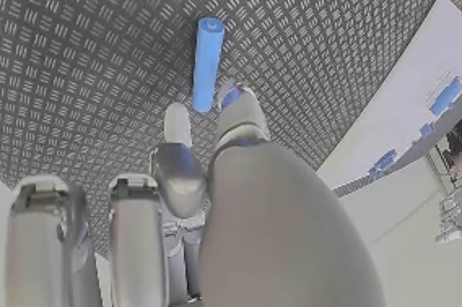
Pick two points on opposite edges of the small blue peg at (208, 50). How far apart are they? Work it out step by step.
Real span ≈ 5.2 cm
Opposite edges: (202, 113), (212, 17)
Span in pixels = √((212 - 202)² + (113 - 17)²) = 97 px
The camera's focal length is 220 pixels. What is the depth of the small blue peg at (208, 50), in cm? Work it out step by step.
Depth = focal length · real span / span in pixels = 220 · 5.2 / 97 = 11.8 cm
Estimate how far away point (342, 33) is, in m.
0.143
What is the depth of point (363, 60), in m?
0.173
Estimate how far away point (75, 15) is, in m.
0.082
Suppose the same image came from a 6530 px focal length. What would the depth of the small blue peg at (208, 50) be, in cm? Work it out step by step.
Depth = focal length · real span / span in pixels = 6530 · 5.2 / 97 = 350.1 cm
